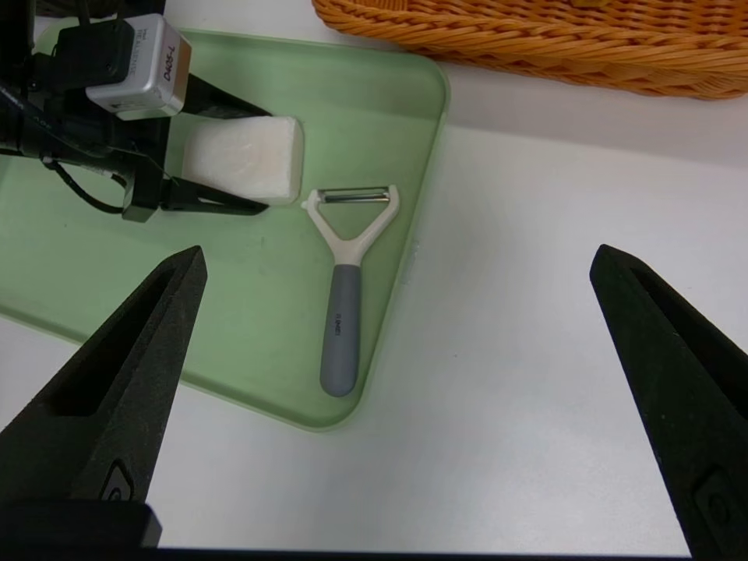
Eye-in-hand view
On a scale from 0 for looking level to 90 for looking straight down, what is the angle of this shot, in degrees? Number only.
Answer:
73
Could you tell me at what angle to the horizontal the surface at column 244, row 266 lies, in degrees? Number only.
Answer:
0
